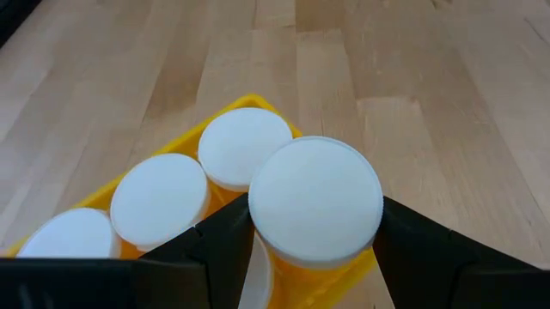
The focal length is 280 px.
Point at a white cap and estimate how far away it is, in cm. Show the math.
Position in the image: (247, 133)
Opposite edges: (209, 178), (268, 110)
Size in pixels = √((268 - 209)² + (178 - 110)²) = 90 px
True size ≈ 4.4 cm
Depth = focal length · true size / size in pixels = 280 · 4.4 / 90 = 13.7 cm
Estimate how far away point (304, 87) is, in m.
0.24
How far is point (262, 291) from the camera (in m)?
0.09
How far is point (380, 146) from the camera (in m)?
0.20
